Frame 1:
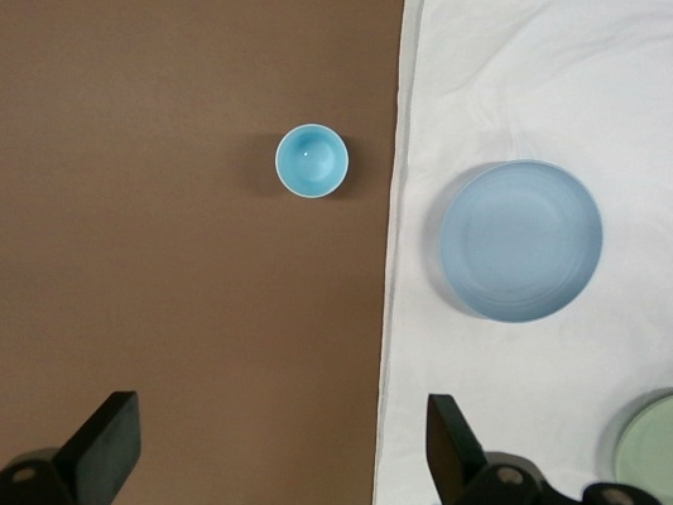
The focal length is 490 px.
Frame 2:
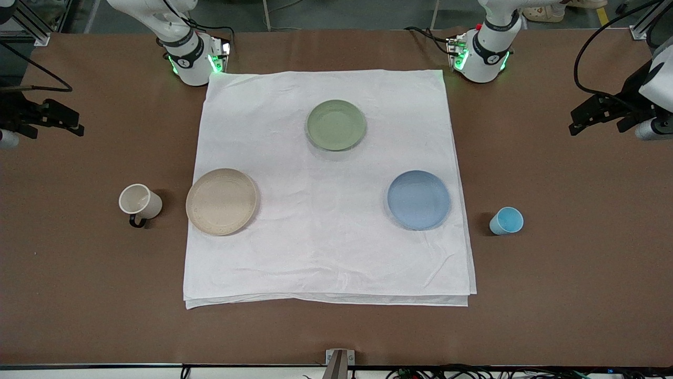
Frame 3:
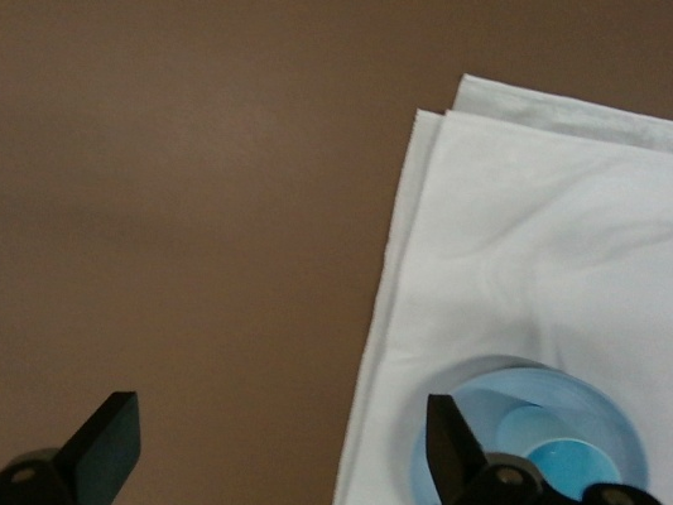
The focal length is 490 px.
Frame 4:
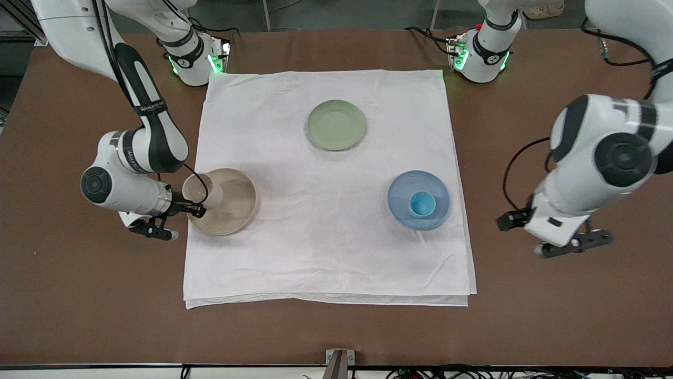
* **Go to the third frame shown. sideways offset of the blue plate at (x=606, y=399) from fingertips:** right by 26.1 centimeters
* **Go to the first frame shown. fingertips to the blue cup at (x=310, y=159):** 44.8 centimeters
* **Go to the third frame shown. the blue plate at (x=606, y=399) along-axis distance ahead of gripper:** 24.4 centimeters
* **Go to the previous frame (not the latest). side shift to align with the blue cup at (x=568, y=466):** right by 21.3 centimeters
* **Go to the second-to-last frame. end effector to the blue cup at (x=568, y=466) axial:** 21.0 centimeters
